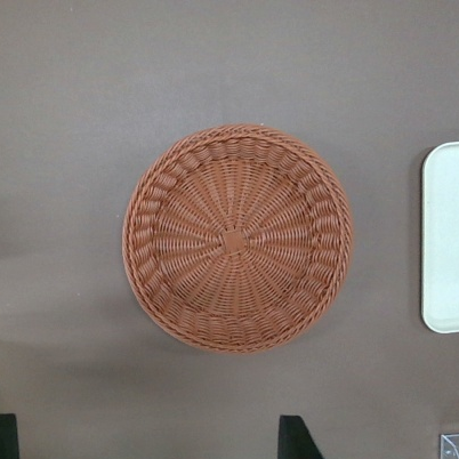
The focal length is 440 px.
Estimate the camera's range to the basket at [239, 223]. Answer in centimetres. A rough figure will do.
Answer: The depth of the basket at [239, 223] is 60 centimetres.
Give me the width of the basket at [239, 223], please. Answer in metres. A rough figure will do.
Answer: From the image, the width of the basket at [239, 223] is estimated at 0.29 metres.
